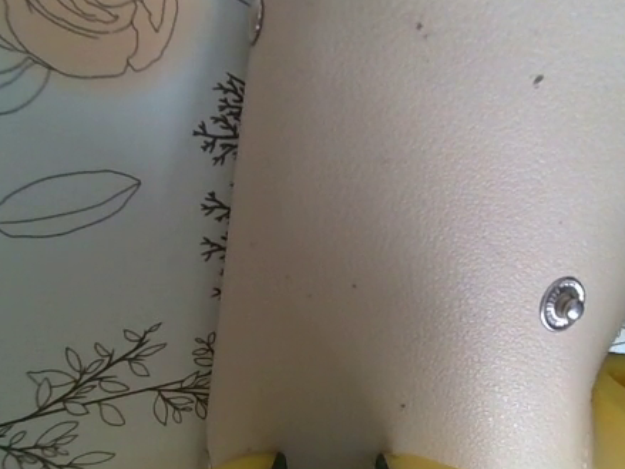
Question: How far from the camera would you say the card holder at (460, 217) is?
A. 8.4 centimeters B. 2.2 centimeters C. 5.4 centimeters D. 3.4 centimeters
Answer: A

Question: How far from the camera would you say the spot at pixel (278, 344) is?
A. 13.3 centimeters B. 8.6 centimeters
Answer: B

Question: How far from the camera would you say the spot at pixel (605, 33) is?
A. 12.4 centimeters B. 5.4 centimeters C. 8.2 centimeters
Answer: C

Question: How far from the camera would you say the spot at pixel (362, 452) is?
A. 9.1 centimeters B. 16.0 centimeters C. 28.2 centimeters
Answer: A

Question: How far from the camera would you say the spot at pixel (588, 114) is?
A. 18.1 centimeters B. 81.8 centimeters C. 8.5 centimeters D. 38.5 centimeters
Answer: C

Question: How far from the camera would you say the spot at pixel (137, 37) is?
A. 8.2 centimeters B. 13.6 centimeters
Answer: A

